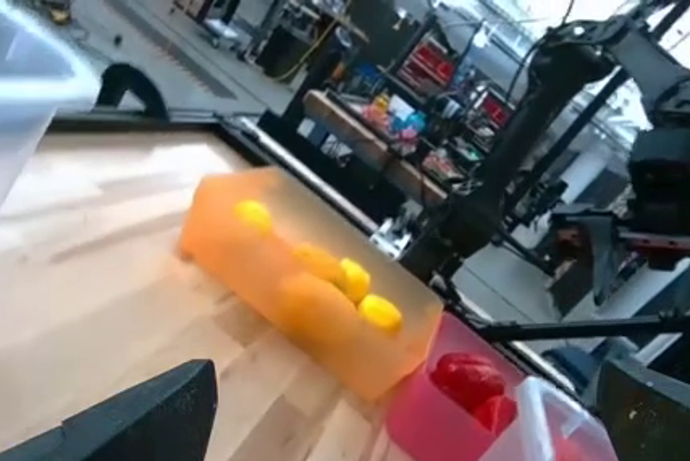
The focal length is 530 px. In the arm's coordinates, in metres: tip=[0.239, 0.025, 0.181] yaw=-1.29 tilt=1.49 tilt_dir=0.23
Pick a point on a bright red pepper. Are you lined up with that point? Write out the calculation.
Bright red pepper: at (467, 379)
Going straight down, the gripper lands: below the image
Offset right in the image ≈ 0.204 m
Offset up in the image ≈ 0.339 m
Image right, in the arm's axes = (cos(yaw), sin(yaw)) = (cos(-1.29), sin(-1.29)) = (0.277, -0.961)
Image up, in the arm's axes = (-sin(yaw), cos(yaw)) = (0.961, 0.277)
Move = offset right · image right + offset up · image up = 0.204 · (0.277, -0.961) + 0.339 · (0.961, 0.277) = (0.382, -0.102) m
Goal = tip + move = (0.239, 0.025) + (0.382, -0.102) = (0.621, -0.077) m
Distance to move = √(0.382² + (-0.102)²) = 0.395 m
Lined up (within 0.02 m)? 0.395 ≥ 0.02, so no
